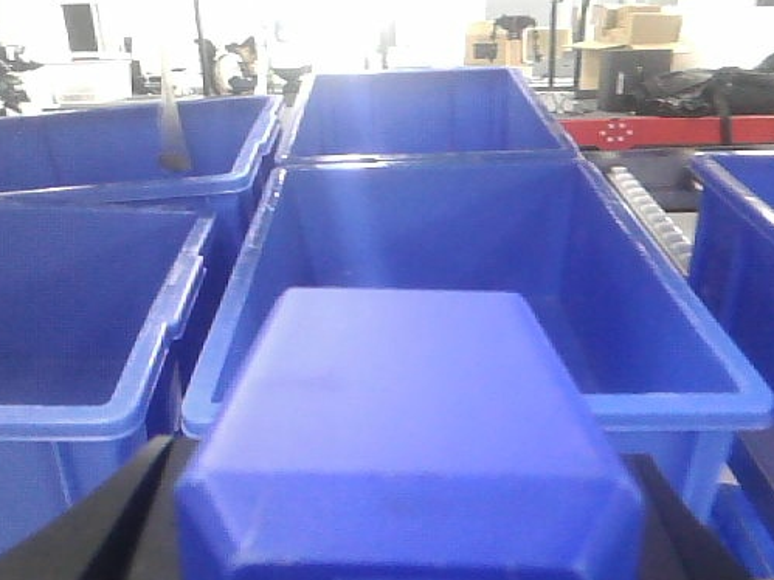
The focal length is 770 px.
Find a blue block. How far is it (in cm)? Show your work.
Pixel: (408, 506)
Opposite edges: (179, 514), (639, 514)
Size in the image = 639 − 179 = 460 px
True size ≈ 4.4 cm
Depth = focal length × true size ÷ size in the image = 770 × 4.4 ÷ 460 = 7.4 cm
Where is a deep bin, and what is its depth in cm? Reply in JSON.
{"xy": [461, 110], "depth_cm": 125.1}
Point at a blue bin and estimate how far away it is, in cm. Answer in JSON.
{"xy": [44, 314], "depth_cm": 77.3}
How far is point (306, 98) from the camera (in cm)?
109.1
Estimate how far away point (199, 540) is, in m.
0.071
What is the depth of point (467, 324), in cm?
11.2
